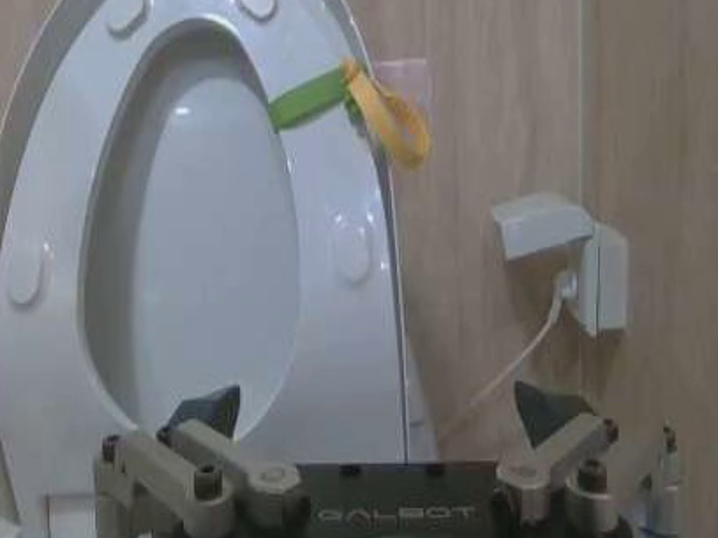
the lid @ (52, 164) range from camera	54.1 centimetres
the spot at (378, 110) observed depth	49.5 centimetres
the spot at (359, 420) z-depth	50.4 centimetres
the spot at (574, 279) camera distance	74.3 centimetres
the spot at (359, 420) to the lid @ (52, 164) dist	34.3 centimetres
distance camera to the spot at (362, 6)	83.1 centimetres
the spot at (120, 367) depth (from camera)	56.2 centimetres
